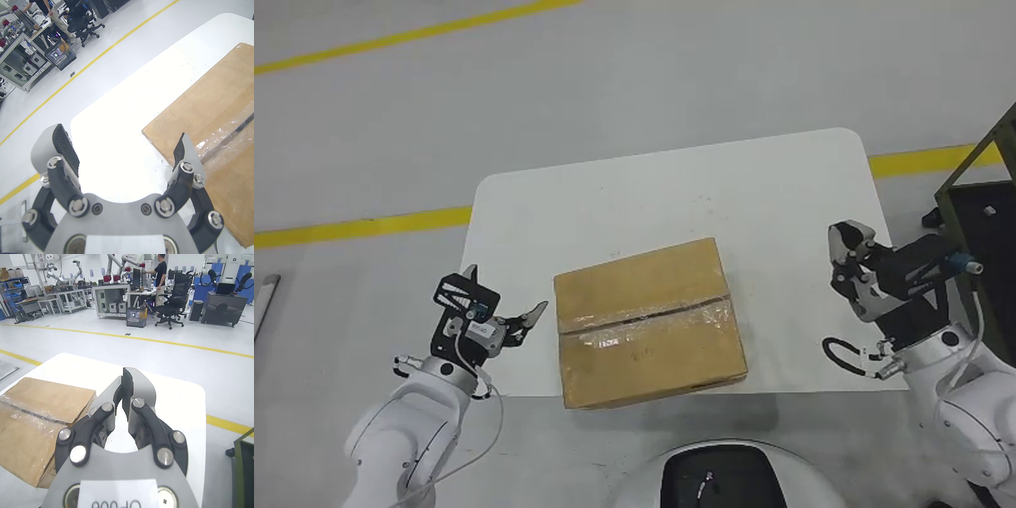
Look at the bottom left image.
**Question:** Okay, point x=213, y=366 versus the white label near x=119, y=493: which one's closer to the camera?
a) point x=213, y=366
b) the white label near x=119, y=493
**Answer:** b

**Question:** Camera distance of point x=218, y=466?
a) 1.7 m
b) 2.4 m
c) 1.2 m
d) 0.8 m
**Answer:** d

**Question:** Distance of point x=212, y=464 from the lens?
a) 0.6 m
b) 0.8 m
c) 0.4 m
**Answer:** b

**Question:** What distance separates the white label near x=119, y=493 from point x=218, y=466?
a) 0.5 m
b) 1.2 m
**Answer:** b

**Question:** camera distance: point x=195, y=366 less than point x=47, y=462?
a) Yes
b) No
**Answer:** b

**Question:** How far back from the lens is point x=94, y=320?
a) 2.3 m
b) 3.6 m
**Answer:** b

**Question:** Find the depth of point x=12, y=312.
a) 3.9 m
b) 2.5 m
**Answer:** a

